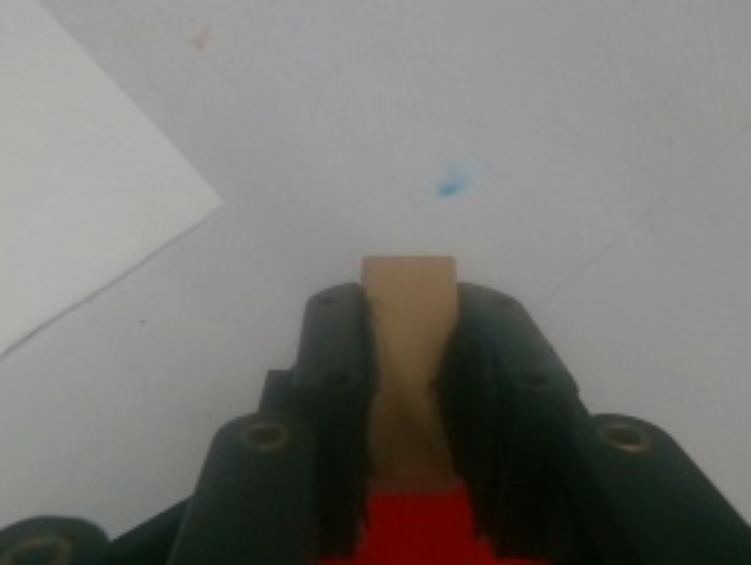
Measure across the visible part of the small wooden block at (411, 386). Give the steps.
Actual size ≈ 3.8 cm
Edges: (411, 257), (411, 490)
Size in pixels = 490 − 257 = 233 px
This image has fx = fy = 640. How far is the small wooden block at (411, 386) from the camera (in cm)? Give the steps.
Depth = focal length × actual size ÷ size in pixels = 640 × 3.8 ÷ 233 = 10.4 cm
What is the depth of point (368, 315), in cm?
10.1
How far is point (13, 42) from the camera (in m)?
0.20
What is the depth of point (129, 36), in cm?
20.3
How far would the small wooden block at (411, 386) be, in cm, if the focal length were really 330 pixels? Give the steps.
Depth = focal length × actual size ÷ size in pixels = 330 × 3.8 ÷ 233 = 5.4 cm
